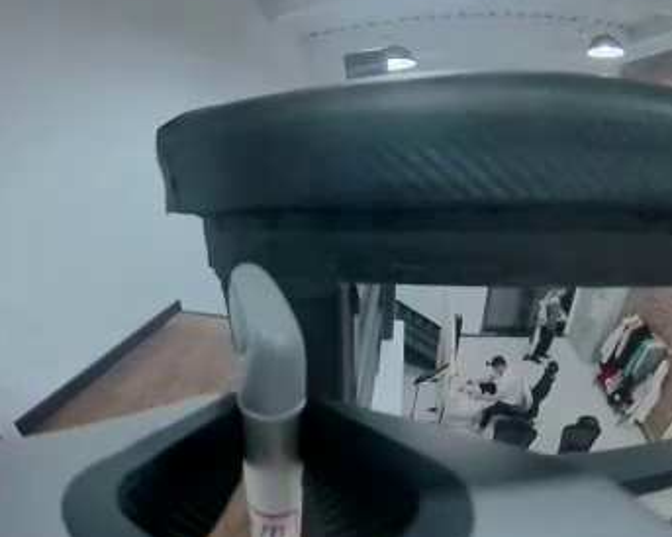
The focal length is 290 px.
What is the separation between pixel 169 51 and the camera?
5.136ft

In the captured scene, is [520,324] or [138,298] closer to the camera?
[138,298]

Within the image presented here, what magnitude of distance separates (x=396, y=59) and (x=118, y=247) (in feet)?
12.76

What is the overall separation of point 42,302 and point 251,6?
359.4 centimetres

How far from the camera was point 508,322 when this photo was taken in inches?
261.88

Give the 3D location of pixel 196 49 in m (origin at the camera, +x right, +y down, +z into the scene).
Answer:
(-1.053, -1.769, 1.837)

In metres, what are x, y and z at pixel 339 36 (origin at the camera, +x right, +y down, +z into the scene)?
(0.233, -4.154, 4.490)

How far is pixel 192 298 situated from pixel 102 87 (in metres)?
1.62

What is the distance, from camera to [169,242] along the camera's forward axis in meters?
1.84

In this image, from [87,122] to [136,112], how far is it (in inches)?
14.74

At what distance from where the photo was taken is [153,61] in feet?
4.77

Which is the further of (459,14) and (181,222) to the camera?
(459,14)

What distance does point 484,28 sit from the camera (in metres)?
4.16

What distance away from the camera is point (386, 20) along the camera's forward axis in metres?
4.24

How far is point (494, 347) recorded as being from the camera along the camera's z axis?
6050 mm

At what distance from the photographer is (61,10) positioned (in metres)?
0.76

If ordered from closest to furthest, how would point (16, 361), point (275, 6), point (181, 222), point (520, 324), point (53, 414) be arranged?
1. point (16, 361)
2. point (53, 414)
3. point (181, 222)
4. point (275, 6)
5. point (520, 324)
